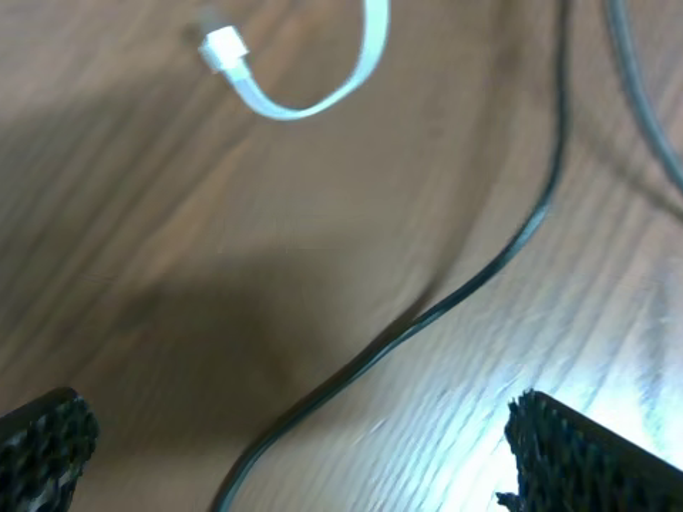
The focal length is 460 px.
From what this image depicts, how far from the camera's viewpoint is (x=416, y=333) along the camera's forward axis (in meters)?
0.193

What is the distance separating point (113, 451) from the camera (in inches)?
7.18

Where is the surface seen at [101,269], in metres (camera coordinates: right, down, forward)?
(-0.106, 0.006, 0.195)

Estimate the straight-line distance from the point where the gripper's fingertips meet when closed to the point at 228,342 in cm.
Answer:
10.4

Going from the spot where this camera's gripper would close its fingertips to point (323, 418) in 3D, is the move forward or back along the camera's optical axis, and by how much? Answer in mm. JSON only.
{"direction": "forward", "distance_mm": 92}

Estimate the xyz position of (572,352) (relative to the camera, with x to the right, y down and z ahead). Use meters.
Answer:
(0.093, 0.039, 0.193)

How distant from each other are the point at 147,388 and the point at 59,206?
9.2 centimetres

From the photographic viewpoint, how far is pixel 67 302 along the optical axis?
192 millimetres

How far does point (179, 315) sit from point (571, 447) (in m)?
0.154

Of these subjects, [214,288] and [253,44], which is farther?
[253,44]

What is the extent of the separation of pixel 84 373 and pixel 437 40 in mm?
216

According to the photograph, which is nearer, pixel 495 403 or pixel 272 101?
pixel 495 403

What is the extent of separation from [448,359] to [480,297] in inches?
1.12

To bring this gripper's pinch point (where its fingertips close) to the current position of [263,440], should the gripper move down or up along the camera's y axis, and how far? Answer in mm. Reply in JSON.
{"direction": "down", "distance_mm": 41}

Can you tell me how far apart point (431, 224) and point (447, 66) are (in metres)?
0.075

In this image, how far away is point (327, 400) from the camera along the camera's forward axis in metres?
0.188

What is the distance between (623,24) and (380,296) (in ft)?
0.550

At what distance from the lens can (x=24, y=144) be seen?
0.673 feet

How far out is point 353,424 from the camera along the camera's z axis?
0.612ft

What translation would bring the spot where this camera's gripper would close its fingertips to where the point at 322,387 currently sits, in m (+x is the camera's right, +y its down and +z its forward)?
(0.001, 0.020, 0.094)

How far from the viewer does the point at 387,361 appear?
7.53 inches

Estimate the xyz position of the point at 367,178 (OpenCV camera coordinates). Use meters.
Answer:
(0.011, -0.034, 0.205)

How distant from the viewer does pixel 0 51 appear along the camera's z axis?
21.3 centimetres

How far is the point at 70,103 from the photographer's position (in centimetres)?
20.9

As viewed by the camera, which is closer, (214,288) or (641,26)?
(214,288)
